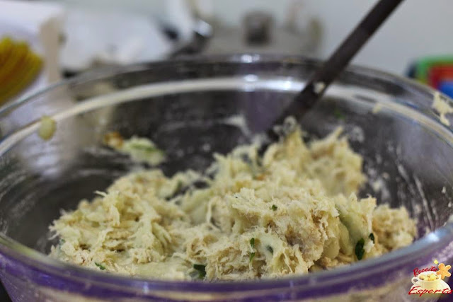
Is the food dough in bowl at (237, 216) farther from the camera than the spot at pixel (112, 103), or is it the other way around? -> That would be the spot at pixel (112, 103).
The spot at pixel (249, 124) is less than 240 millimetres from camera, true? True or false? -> False.
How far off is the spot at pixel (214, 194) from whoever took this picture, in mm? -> Depth: 417 millimetres.
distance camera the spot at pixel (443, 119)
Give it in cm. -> Looks like 39.4 centimetres.
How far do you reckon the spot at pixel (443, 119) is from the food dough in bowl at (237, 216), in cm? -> Just about 11.6 centimetres.
